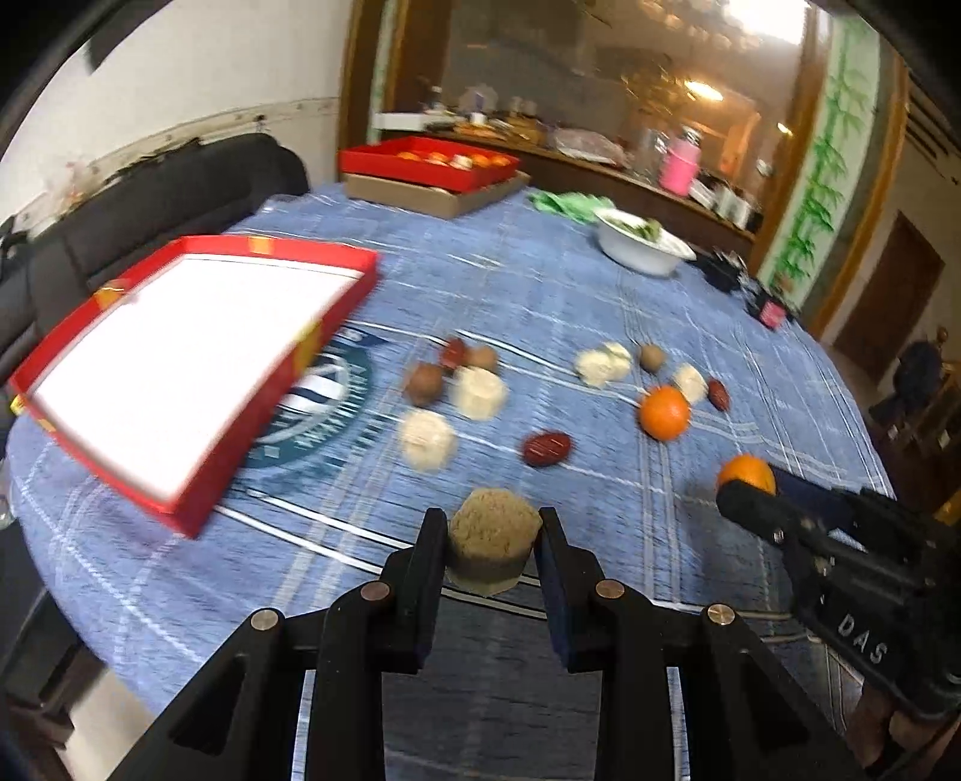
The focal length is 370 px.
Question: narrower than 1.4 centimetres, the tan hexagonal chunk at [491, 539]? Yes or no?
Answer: No.

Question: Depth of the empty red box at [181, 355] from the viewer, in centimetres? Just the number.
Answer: 19.4

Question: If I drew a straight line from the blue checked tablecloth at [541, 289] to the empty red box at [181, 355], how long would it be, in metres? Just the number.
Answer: 0.315

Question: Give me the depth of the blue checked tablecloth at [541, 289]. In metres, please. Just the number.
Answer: 0.335

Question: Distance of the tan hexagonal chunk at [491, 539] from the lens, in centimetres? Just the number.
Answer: 10.2

